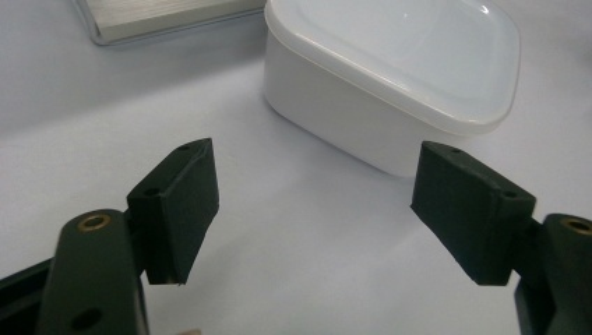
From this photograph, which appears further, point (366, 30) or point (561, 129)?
point (561, 129)

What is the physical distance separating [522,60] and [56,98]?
0.364 meters

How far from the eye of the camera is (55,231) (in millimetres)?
131

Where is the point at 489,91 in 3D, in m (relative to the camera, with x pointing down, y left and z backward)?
(-0.037, -0.093, -0.145)

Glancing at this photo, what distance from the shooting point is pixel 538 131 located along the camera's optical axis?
0.766ft

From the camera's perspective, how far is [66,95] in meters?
0.164

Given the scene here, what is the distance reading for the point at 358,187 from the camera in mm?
175

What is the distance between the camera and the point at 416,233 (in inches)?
6.62

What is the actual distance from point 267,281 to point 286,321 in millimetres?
19

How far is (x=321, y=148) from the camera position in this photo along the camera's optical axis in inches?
7.19

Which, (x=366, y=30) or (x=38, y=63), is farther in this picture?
(x=38, y=63)

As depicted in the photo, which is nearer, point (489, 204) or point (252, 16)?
point (489, 204)

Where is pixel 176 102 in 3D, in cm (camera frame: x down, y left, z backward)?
(-3.8, 7.0, -17.7)

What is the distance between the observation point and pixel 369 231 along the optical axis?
0.535 ft

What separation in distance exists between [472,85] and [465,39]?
3.5cm

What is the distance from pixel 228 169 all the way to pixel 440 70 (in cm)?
11.8

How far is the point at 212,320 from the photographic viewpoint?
0.128m

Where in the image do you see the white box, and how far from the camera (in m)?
(395, 77), 0.133 m
